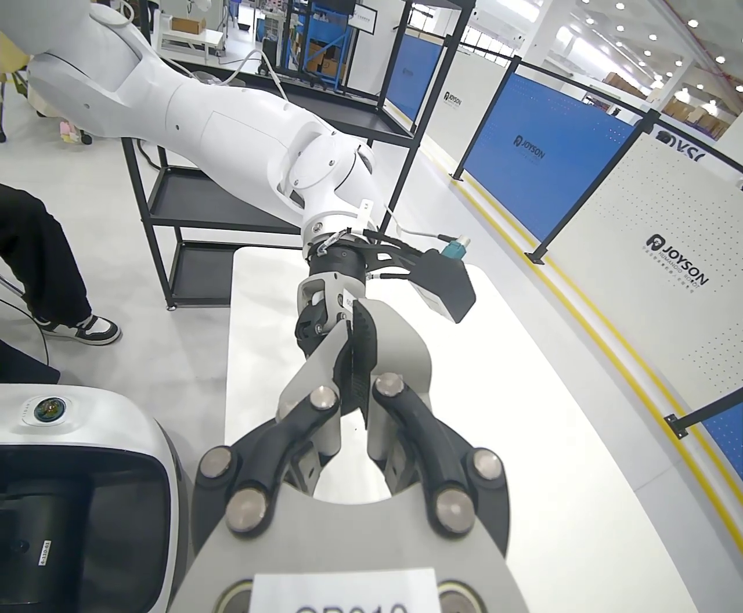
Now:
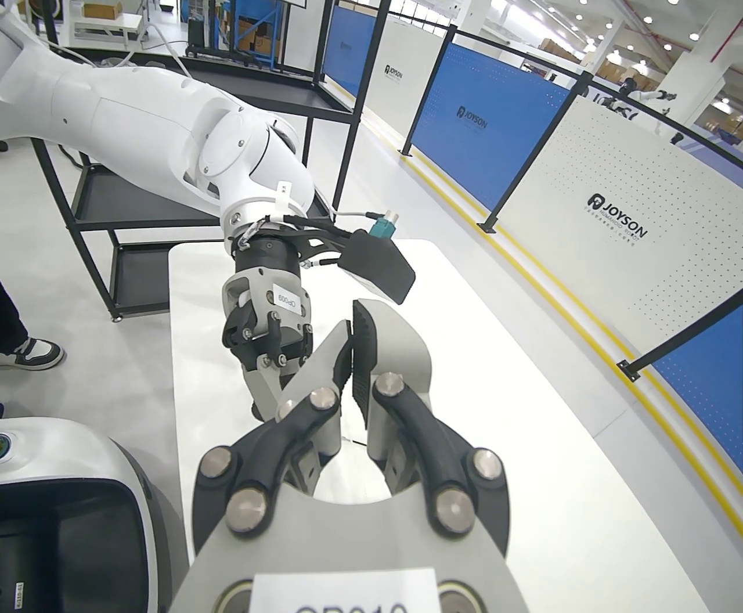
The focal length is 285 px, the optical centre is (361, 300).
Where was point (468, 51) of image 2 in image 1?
[530, 82]
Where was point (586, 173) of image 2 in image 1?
[647, 212]
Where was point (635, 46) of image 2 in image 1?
[705, 85]
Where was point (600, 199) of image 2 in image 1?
[660, 241]
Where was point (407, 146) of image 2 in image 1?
[459, 171]
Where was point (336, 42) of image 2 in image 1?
[399, 67]
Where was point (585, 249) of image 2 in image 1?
[640, 292]
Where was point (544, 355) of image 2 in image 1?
[585, 399]
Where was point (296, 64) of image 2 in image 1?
[359, 86]
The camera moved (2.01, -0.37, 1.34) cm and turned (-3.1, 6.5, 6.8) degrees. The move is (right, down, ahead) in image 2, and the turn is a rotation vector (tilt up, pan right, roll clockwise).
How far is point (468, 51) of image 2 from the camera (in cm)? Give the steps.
Match in image 1: (530, 82)
Lens distortion: too large to triangulate
Depth ≈ 172.8 cm
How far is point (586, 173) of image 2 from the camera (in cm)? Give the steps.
Match in image 1: (647, 212)
Lens distortion: too large to triangulate
Depth ≈ 139.1 cm
